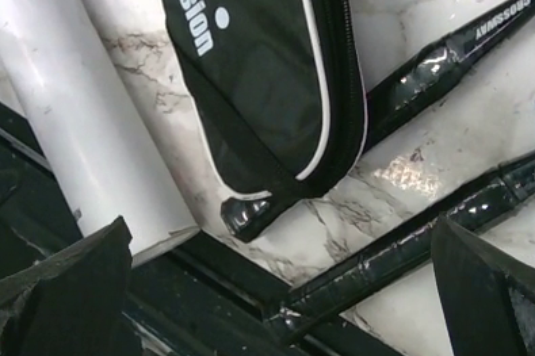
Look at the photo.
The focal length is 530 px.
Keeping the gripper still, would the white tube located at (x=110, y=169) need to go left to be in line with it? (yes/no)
no
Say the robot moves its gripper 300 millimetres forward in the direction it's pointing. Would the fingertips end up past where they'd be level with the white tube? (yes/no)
yes
